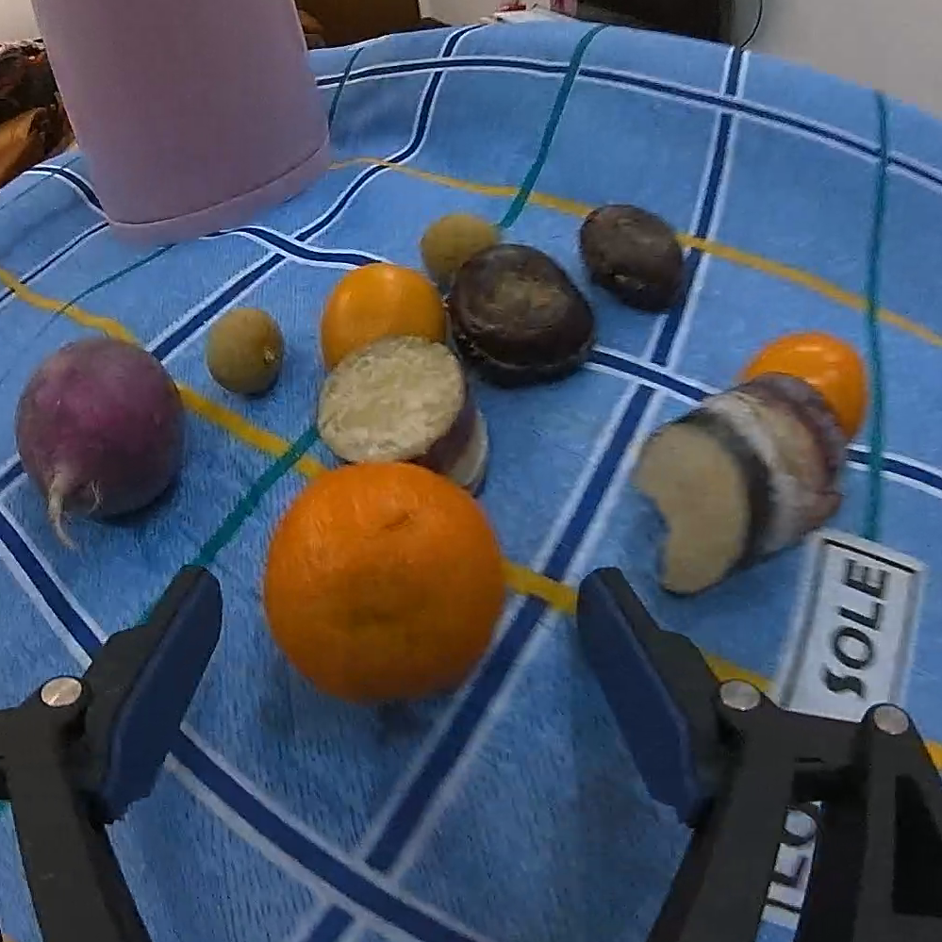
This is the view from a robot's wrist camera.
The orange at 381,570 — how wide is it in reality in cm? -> 4.4 cm
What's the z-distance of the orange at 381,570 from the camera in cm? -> 9.5 cm
